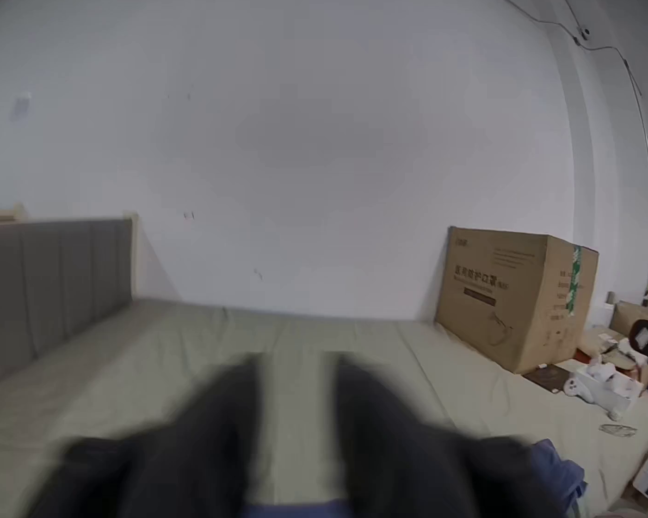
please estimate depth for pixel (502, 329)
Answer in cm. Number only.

85.7

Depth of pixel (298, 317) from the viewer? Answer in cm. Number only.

113.8

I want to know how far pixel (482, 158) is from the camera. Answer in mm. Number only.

1259

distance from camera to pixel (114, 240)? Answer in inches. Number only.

30.9

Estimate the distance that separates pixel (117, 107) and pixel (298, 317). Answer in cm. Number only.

135.2

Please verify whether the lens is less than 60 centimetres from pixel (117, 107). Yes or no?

no

